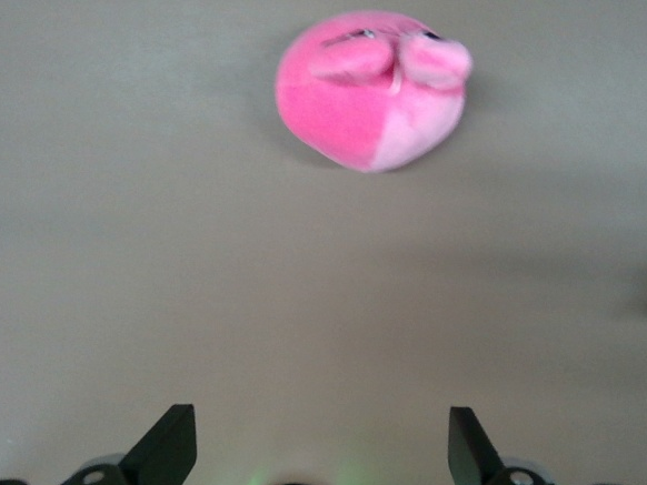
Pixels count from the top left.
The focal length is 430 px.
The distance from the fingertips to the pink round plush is 0.285 m.
